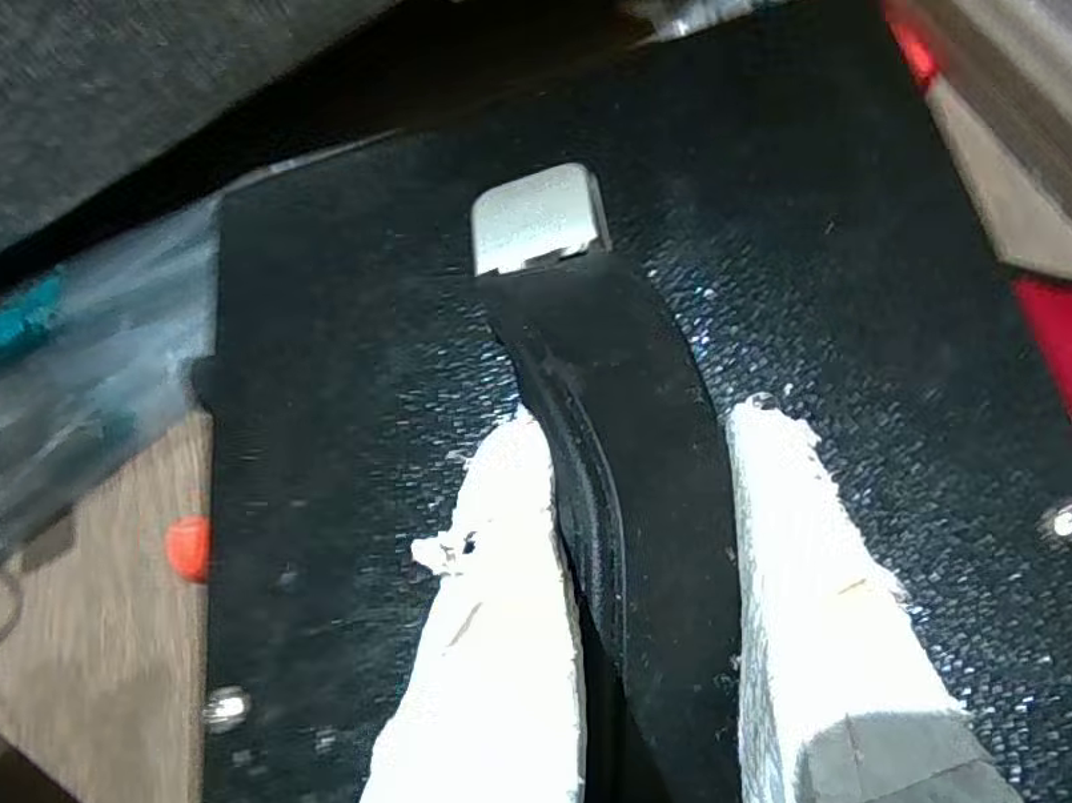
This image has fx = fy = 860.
| the silver bracket - width (centimetres) | 2.2 |
| estimated depth of the black carry handle (centimetres) | 11.7 |
| the silver bracket distance to camera (centimetres) | 14.0 |
